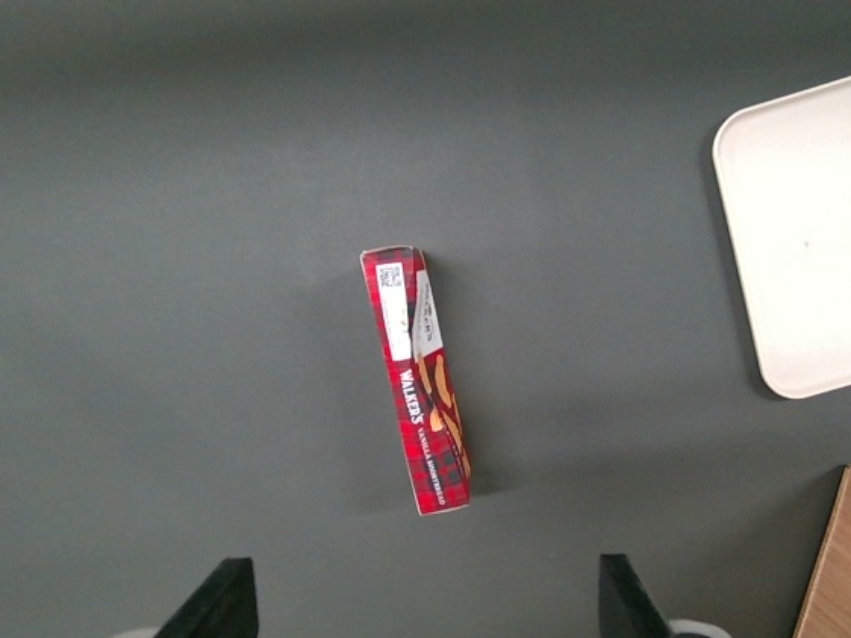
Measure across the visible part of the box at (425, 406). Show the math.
Actual size ≈ 21.4 cm
Edge pixels: (390, 248), (449, 511)
Apparent size = √((449 - 390)² + (511 - 248)²) = 270 px
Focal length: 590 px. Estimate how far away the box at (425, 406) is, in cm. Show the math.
Distance from the camera = focal length × actual size / apparent size = 590 × 21.4 / 270 = 46.8 cm
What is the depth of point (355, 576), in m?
0.586
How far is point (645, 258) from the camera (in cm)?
53.8
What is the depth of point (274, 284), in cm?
54.7
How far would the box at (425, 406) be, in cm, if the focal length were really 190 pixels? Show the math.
Distance from the camera = focal length × actual size / apparent size = 190 × 21.4 / 270 = 15.1 cm
